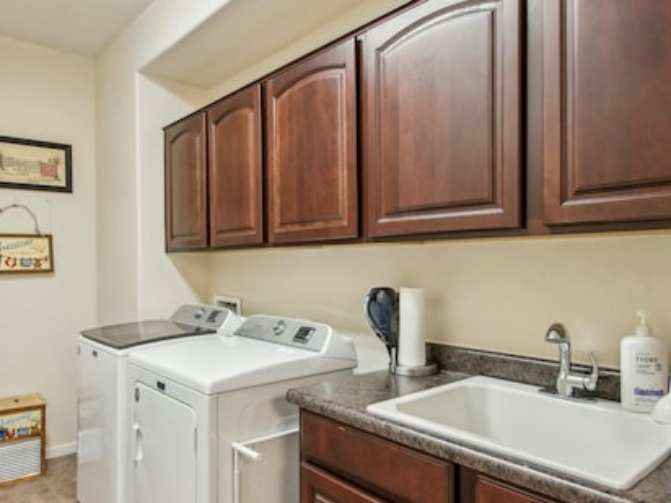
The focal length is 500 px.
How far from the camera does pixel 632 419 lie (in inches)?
48.0

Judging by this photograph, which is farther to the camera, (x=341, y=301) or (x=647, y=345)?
(x=341, y=301)

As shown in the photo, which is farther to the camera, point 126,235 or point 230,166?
point 126,235

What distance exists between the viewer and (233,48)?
2641 mm

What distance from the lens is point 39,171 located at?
3301 mm

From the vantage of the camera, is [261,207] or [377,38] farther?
[261,207]

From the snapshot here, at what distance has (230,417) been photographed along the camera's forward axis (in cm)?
164

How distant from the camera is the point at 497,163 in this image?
4.18ft

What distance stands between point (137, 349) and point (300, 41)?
1672mm

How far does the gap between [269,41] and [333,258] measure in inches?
45.9

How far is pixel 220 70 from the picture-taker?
117 inches

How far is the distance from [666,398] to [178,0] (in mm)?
2643

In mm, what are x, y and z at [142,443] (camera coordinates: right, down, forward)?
(-772, 769, 1955)

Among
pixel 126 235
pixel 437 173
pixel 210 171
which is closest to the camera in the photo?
pixel 437 173

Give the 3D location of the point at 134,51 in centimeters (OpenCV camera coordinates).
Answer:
(-120, -119, 299)

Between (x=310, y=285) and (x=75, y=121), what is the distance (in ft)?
7.31

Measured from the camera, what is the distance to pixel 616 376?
1.37 metres

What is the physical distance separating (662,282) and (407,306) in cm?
75

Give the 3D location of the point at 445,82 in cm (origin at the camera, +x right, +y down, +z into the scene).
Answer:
(30, -47, 139)

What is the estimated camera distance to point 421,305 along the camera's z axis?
1.74 metres

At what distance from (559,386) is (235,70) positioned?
2.46 meters

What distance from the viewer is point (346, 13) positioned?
2262mm

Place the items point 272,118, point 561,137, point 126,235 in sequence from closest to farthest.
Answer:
point 561,137, point 272,118, point 126,235
